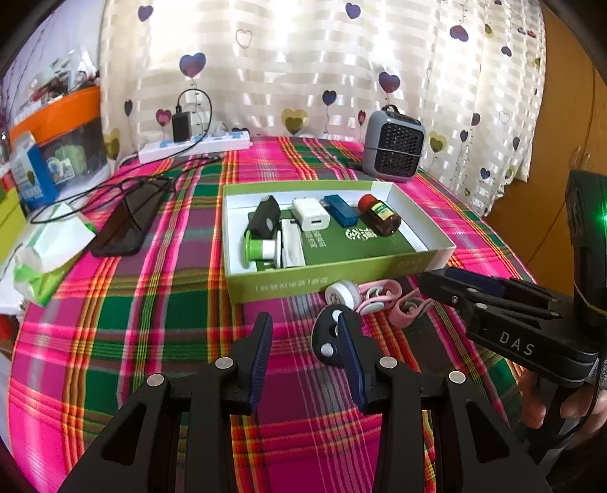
- Has pixel (337, 275) got more than 40 cm of space between it and the camera?
- no
- pixel (458, 353) further than 30 cm from cam
- no
- depth of pixel (270, 190)
- around 27.5 cm
